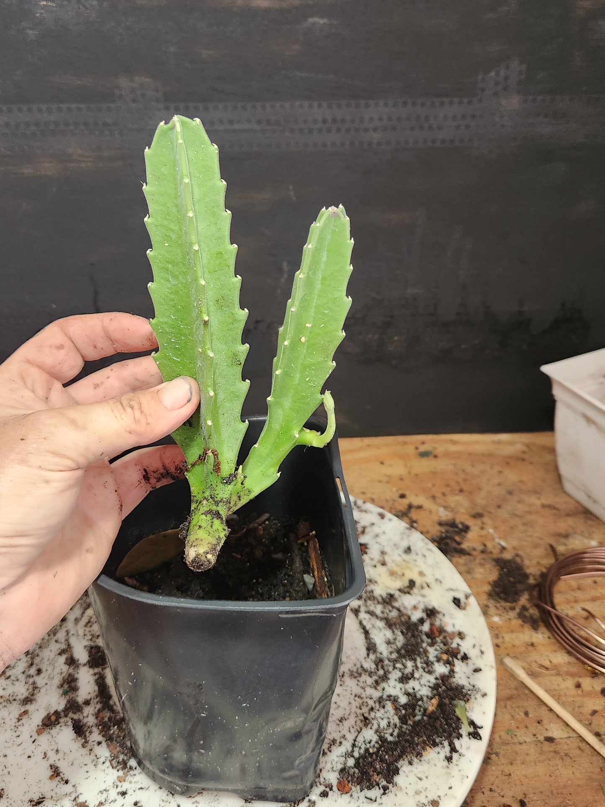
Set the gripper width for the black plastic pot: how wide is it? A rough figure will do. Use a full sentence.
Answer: Side to side, the width of the black plastic pot is about 0.10 metres.
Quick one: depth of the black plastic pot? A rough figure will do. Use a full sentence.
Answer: The distance between the lens and the black plastic pot is 0.28 metres.
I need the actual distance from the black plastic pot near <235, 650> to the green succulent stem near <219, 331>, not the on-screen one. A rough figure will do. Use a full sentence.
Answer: Measured in 3D, the distance from the black plastic pot near <235, 650> to the green succulent stem near <219, 331> is 0.12 metres.
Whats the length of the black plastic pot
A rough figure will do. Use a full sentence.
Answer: A ruler laid along the black plastic pot would read about 0.16 metres.
